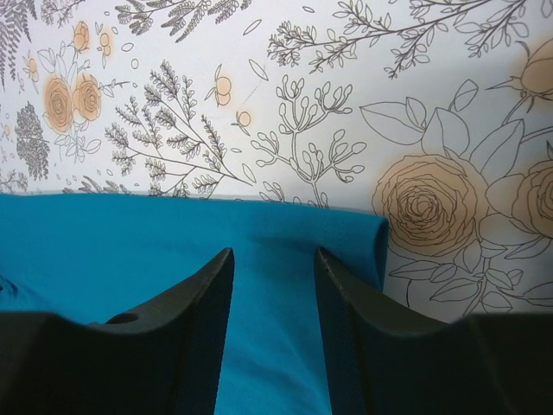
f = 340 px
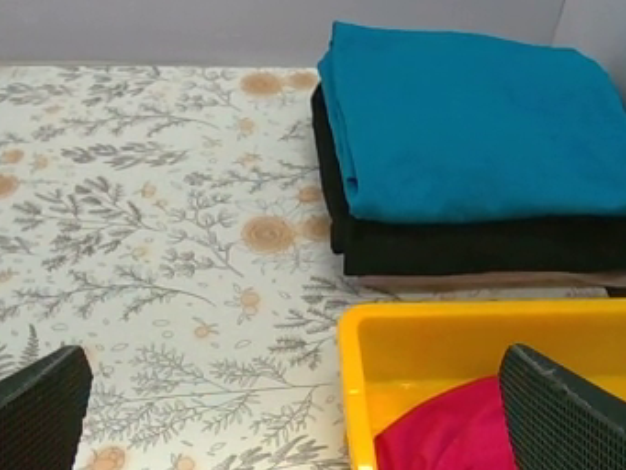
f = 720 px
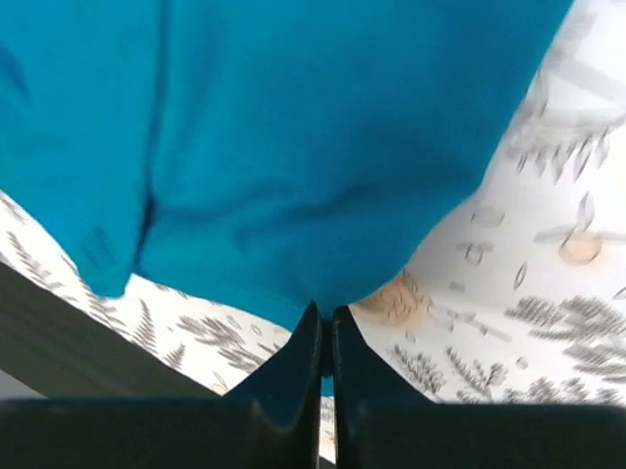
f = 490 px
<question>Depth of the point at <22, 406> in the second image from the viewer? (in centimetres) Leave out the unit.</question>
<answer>11.2</answer>
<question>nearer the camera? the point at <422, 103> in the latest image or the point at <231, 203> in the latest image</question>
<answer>point at <422, 103> in the latest image</answer>
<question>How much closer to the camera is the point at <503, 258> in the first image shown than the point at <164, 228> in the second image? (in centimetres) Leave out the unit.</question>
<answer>43.3</answer>
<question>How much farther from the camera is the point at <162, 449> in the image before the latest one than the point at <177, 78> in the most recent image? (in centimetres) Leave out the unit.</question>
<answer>27.7</answer>
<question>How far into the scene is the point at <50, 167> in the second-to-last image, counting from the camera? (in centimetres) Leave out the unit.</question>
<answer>59.2</answer>
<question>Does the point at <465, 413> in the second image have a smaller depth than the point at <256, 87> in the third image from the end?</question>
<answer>no</answer>
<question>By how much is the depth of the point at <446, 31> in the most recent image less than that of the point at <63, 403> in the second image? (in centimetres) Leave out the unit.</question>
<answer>2.2</answer>
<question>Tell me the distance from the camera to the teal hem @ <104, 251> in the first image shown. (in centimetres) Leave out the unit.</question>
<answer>24.6</answer>
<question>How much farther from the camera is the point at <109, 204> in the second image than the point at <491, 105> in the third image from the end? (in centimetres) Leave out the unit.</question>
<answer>45.5</answer>
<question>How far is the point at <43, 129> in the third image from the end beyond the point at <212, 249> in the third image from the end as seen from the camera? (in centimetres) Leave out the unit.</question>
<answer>8.0</answer>
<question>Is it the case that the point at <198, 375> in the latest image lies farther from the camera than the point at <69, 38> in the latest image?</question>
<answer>yes</answer>
